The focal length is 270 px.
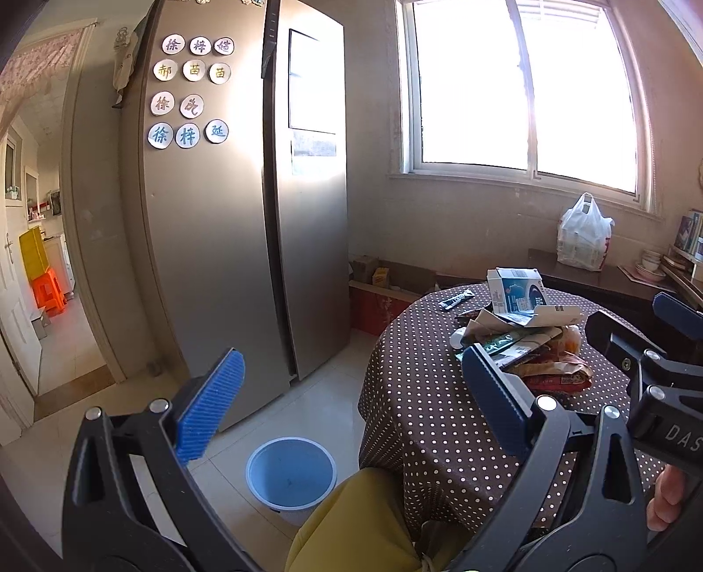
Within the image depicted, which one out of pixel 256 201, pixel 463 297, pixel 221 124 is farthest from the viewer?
pixel 256 201

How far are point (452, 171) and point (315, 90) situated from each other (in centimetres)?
86.8

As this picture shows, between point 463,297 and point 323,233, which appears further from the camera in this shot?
point 323,233

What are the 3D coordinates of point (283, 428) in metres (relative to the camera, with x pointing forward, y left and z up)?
(0.967, 0.292, -0.648)

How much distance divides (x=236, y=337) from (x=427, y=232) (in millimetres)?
1126

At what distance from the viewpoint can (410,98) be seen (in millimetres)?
1371

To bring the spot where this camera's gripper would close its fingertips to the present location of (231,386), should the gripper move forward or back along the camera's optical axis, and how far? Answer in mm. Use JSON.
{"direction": "back", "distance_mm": 36}

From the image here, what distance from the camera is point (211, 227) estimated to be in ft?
2.43

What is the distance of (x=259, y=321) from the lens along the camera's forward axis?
3.199 feet

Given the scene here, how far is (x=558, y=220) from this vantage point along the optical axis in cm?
104.4

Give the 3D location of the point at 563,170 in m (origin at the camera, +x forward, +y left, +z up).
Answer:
(1.036, -1.101, 0.533)

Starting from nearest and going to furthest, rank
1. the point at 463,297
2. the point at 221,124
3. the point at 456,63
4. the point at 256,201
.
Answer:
the point at 463,297, the point at 221,124, the point at 256,201, the point at 456,63

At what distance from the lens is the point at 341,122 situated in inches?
44.20

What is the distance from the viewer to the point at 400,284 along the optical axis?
166.8cm

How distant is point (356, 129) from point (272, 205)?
940mm

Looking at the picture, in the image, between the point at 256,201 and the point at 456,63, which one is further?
the point at 456,63

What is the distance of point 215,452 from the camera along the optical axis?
0.79 meters

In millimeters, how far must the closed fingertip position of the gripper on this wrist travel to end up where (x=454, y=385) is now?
240

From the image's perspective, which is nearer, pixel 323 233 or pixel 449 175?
pixel 323 233

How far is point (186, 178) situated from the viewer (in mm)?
636

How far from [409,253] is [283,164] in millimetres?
943

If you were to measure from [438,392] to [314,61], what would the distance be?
1.22 metres

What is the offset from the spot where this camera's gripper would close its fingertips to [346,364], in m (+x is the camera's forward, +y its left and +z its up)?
(1.254, 0.040, -0.451)

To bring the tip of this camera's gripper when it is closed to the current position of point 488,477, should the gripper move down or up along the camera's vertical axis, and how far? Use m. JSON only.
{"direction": "down", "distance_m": 0.155}

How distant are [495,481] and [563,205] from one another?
1.33 meters

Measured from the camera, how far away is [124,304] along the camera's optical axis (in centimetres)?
105.2

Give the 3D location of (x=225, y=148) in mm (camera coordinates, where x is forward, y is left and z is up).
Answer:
(708, 397, 381)
